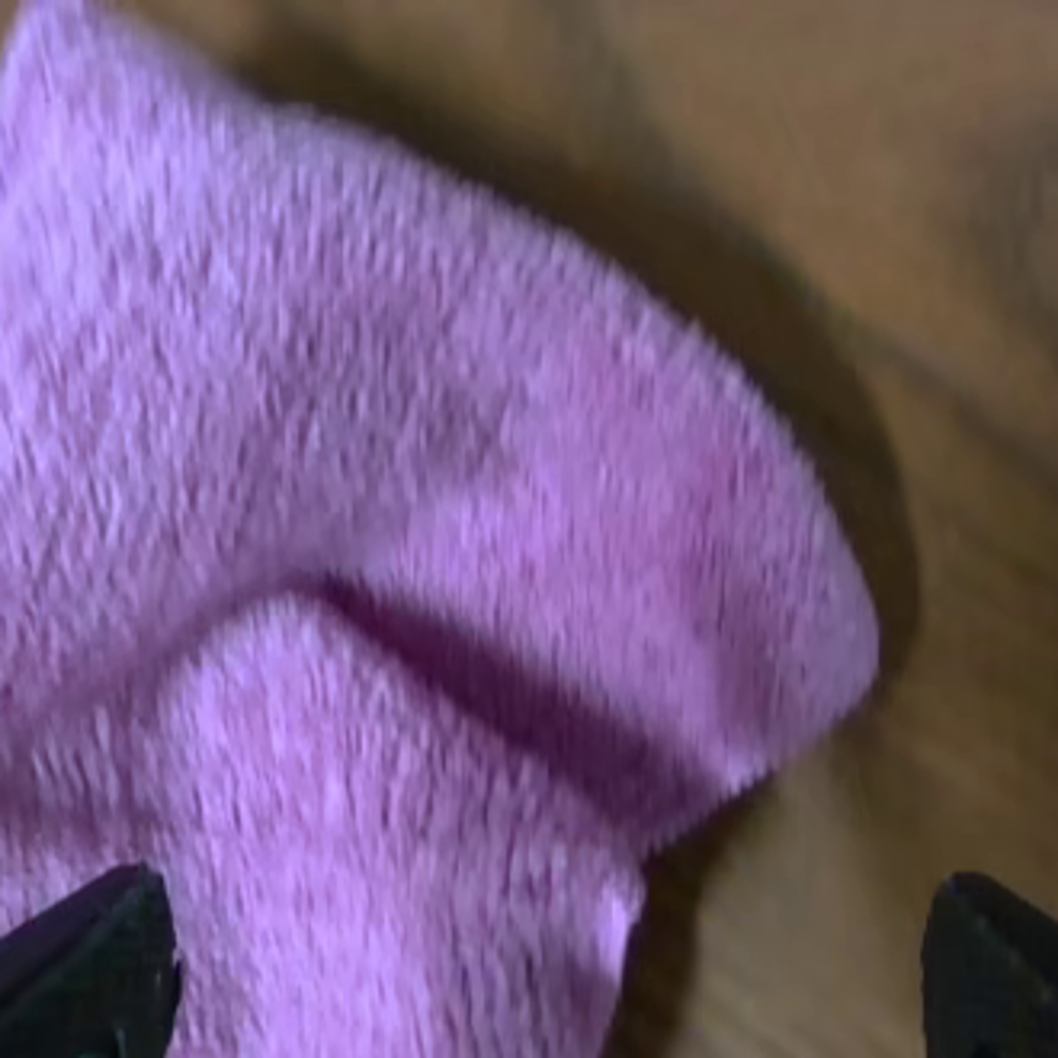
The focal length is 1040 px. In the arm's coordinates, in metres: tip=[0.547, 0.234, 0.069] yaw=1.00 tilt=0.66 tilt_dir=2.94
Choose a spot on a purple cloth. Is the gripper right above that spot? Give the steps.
Purple cloth: at (344, 607)
Spot straight below the gripper: (667, 870)
Offset right in the image ≈ -0.052 m
Offset up in the image ≈ 0.043 m
Image right, in the arm's axes = (cos(yaw), sin(yaw)) = (cos(1.00), sin(1.00)) = (0.540, 0.841)
Image up, in the arm's axes = (-sin(yaw), cos(yaw)) = (-0.841, 0.540)
Move = offset right × image right + offset up × image up = -0.052 × (0.540, 0.841) + 0.043 × (-0.841, 0.540) = (-0.064, -0.021) m
Goal = tip + move = (0.547, 0.234) + (-0.064, -0.021) = (0.483, 0.213) m
Length of the move = √((-0.064)² + (-0.021)²) = 0.067 m
Lined up (within 0.02 m)? 0.067 ≥ 0.02, so no
